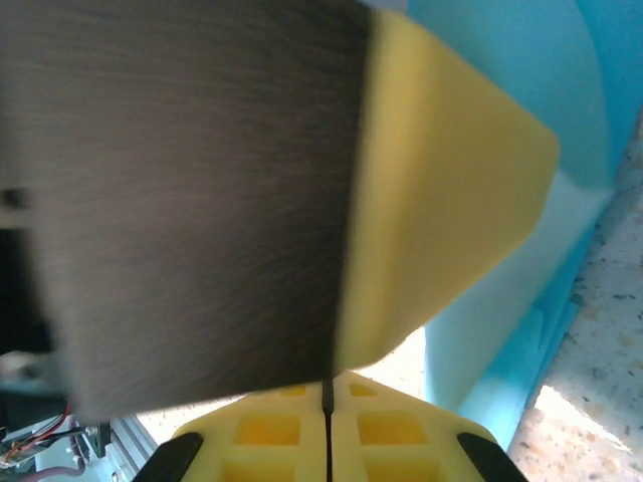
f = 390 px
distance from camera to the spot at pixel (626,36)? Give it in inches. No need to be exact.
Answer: 3
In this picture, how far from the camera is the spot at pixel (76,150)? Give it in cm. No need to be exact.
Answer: 3
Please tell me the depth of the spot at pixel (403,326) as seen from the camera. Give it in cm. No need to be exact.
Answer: 4
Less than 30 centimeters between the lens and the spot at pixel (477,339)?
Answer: Yes.
